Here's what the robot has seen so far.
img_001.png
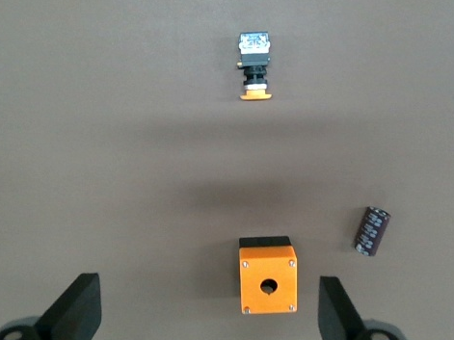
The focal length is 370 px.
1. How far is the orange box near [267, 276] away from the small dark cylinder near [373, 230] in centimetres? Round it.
16 centimeters
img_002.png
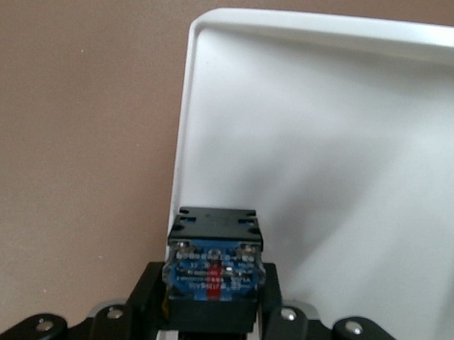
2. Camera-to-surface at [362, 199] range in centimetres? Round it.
17 centimeters
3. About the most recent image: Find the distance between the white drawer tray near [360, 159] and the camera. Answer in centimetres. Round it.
16 centimeters
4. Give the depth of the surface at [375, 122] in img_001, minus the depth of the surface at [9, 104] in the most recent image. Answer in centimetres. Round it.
19 centimeters
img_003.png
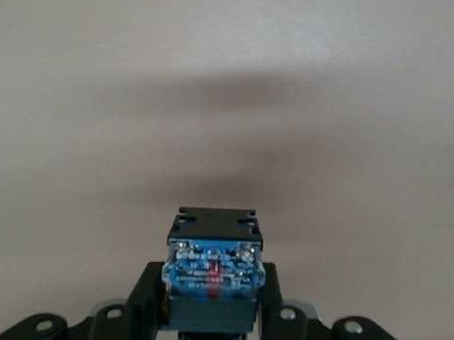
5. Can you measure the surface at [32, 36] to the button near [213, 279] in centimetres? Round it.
28 centimeters
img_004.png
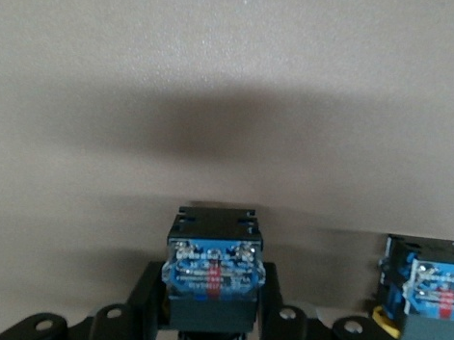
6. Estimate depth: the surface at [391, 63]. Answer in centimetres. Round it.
16 centimeters
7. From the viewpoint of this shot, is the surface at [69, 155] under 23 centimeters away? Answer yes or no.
yes
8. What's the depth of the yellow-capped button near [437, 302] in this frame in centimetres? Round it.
15 centimeters
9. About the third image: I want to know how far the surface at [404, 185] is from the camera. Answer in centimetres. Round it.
32 centimeters
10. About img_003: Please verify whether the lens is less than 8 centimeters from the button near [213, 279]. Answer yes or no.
no
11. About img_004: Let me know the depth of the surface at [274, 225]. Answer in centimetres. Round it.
17 centimeters
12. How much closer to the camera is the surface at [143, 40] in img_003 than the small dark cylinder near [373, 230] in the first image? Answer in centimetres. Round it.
19 centimeters
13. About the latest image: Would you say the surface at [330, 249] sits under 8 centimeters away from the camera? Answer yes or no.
no
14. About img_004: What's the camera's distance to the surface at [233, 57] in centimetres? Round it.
16 centimeters
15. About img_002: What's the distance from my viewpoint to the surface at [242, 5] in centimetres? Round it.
27 centimeters
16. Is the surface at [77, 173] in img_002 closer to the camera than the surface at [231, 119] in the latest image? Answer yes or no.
no
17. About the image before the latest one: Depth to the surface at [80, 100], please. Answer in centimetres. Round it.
32 centimeters
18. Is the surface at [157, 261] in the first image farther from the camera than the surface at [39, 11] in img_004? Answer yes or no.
yes
